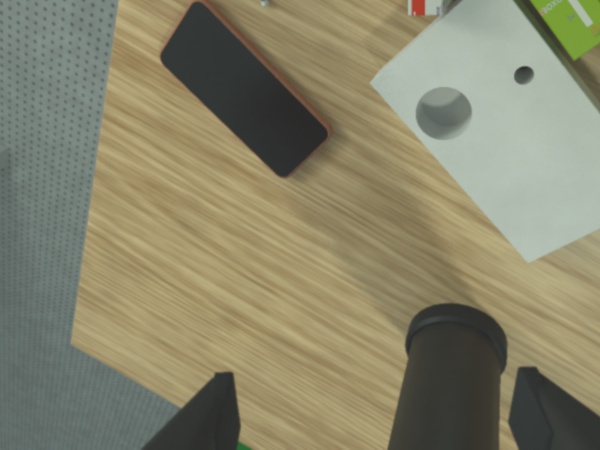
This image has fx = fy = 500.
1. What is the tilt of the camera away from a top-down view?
40°.
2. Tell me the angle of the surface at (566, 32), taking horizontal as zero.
0°.
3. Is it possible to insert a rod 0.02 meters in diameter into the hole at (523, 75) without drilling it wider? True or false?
False.
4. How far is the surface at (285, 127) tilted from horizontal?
0°.
